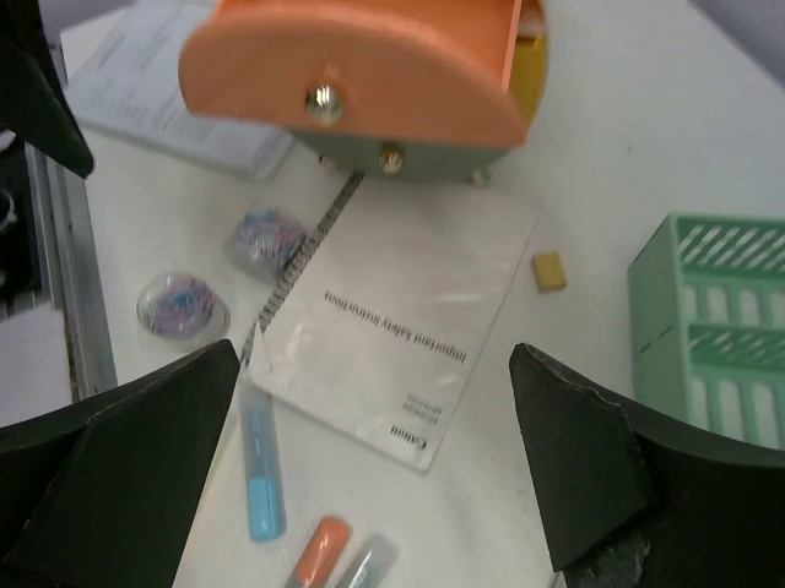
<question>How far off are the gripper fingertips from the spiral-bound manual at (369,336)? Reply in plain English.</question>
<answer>About 26.2 centimetres.</answer>
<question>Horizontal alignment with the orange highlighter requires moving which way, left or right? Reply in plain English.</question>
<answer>Going by the photo, left.</answer>
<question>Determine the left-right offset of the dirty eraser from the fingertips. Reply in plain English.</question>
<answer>From here, 13.8 centimetres right.</answer>
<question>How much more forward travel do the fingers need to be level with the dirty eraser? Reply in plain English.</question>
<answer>Roughly 19.9 centimetres.</answer>
